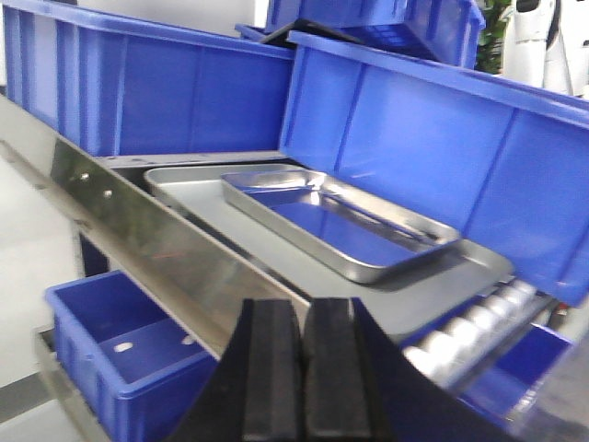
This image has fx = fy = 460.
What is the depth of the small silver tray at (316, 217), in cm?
50.9
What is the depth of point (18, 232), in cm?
113.8
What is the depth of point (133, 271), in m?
0.450
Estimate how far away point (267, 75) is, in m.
0.674
